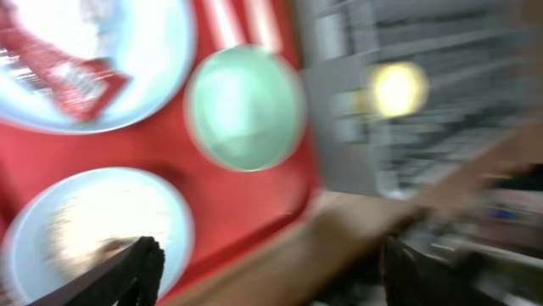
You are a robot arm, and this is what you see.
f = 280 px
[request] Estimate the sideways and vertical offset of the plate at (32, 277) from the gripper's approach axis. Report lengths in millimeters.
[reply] left: 171; down: 93
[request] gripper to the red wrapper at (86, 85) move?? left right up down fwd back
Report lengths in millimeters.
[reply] left: 154; up: 23; forward: 157
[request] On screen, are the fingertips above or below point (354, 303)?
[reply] above
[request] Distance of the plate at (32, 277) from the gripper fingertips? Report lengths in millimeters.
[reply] 206
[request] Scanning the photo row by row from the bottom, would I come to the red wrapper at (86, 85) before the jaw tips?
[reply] no
